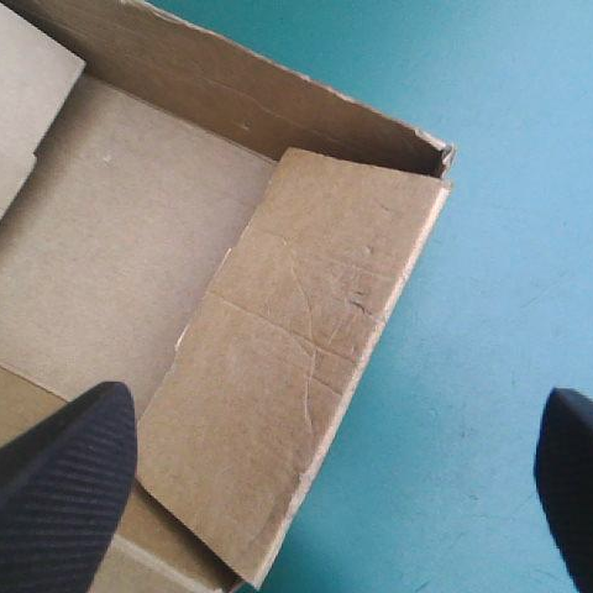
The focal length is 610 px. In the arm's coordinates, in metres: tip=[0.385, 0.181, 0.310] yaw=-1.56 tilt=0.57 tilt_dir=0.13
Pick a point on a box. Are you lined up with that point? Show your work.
Box: pixel (99, 222)
Spot straight below the gripper: (360, 404)
Gap right in the picture ≈ -0.157 m
Gap up in the picture ≈ 0.104 m
Picture right, in the arm's axes = (cos(yaw), sin(yaw)) = (cos(-1.56), sin(-1.56)) = (0.011, -1.000)
Picture up, in the arm's axes = (-sin(yaw), cos(yaw)) = (1.000, 0.011)
Move = gap right × picture right + gap up × picture up = -0.157 × (0.011, -1.000) + 0.104 × (1.000, 0.011) = (0.102, 0.158) m
New position = tip + move = (0.385, 0.181) + (0.102, 0.158) = (0.487, 0.339) m
Distance to move = √(0.102² + 0.158²) = 0.188 m
Lined up (within 0.02 m)? 0.188 ≥ 0.02, so no
